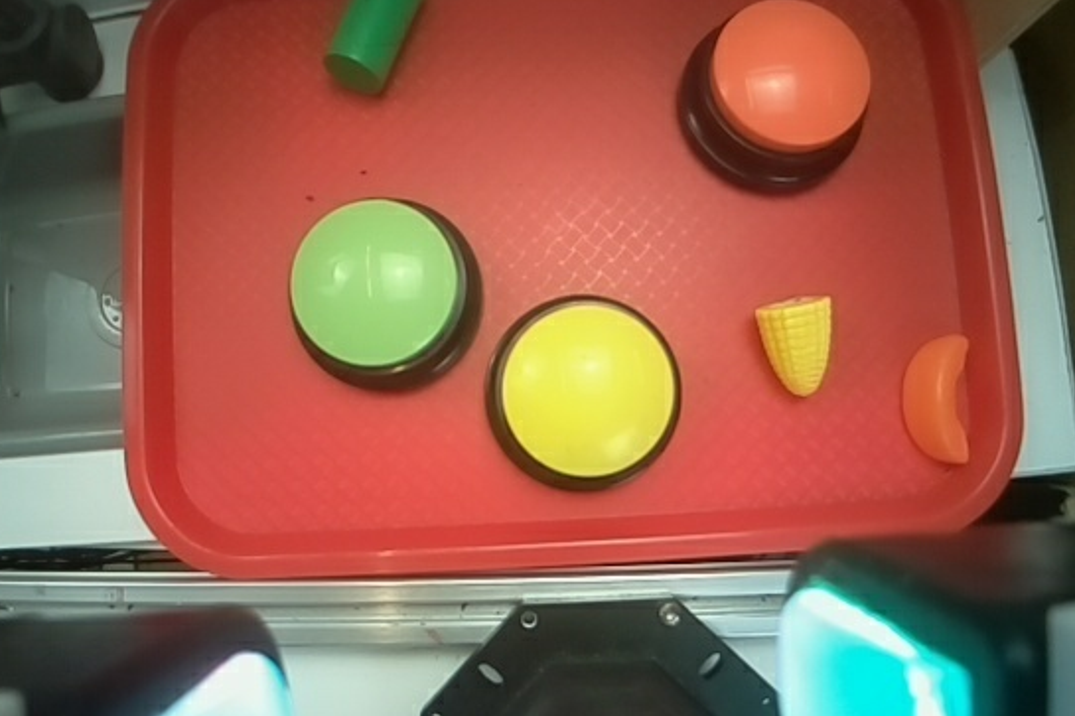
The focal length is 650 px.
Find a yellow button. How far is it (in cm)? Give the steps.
Location: (584, 387)
Endpoints: (582, 296), (582, 490)
Apparent size = 490 − 296 = 194 px
Physical size ≈ 8.5 cm
Distance from the camera = focal length × physical size / apparent size = 650 × 8.5 / 194 = 28.5 cm
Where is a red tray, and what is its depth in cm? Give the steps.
Location: (571, 525)
Endpoints: (124, 261), (1003, 237)
Apparent size = √((1003 − 124)² + (261 − 237)²) = 879 px
Physical size ≈ 42.5 cm
Distance from the camera = focal length × physical size / apparent size = 650 × 42.5 / 879 = 31.4 cm
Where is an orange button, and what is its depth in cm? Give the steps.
Location: (789, 75)
Endpoints: (709, 75), (870, 75)
Apparent size = 870 − 709 = 161 px
Physical size ≈ 7.5 cm
Distance from the camera = focal length × physical size / apparent size = 650 × 7.5 / 161 = 30.3 cm
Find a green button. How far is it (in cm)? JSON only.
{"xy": [381, 288], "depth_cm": 28.3}
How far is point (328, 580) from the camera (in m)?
0.30
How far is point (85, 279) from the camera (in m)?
0.32
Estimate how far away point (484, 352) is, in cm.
31.0
